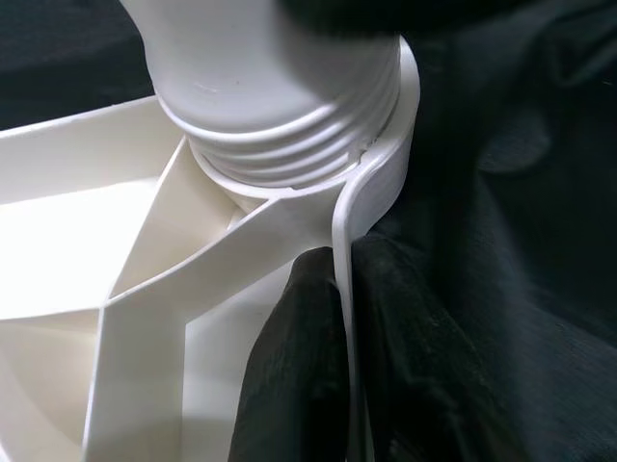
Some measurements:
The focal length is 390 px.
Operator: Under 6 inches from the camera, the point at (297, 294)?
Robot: Yes
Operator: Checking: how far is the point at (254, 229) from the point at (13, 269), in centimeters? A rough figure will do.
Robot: 13 centimeters
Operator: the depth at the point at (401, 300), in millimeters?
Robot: 66 millimeters
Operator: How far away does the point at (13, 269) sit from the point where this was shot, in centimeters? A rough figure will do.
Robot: 16 centimeters
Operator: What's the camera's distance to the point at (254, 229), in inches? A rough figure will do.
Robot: 4 inches
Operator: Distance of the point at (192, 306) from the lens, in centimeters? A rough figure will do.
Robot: 12 centimeters
